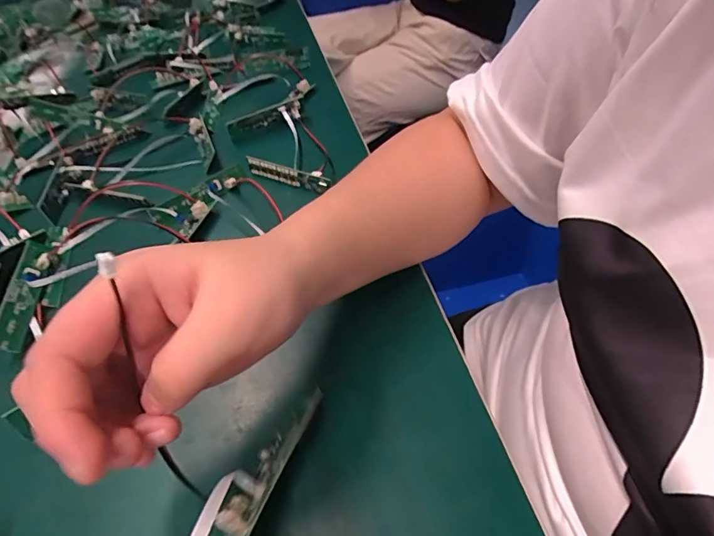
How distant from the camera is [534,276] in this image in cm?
51.0

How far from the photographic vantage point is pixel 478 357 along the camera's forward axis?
15.61 inches

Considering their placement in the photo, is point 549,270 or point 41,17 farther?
point 41,17

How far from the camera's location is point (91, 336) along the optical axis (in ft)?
0.482

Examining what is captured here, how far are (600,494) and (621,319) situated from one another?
0.110 meters

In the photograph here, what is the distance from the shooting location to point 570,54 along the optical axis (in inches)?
9.25

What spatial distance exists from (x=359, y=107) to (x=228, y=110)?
57.4cm

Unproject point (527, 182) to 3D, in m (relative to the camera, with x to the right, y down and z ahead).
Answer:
(0.112, -0.056, 0.293)

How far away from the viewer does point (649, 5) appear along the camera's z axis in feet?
0.612

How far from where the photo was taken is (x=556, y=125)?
0.259 m

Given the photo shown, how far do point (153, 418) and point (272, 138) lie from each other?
0.341m

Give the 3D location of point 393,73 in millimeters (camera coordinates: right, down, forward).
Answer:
(74, -401, 920)

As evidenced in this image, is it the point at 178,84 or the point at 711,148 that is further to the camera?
the point at 178,84

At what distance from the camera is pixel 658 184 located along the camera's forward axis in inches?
7.18

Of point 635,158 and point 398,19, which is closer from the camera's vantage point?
point 635,158

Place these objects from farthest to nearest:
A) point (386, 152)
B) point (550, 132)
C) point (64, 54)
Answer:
1. point (64, 54)
2. point (386, 152)
3. point (550, 132)

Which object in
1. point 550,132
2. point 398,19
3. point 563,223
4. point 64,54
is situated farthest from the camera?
point 398,19

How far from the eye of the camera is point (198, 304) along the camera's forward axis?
0.522 ft

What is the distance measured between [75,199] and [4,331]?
0.162m

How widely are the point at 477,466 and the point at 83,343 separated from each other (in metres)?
0.185

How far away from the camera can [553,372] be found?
0.294 m

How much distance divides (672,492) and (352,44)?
98.1cm

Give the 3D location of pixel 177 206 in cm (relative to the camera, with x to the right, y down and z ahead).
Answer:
(-15.0, -5.1, 37.2)
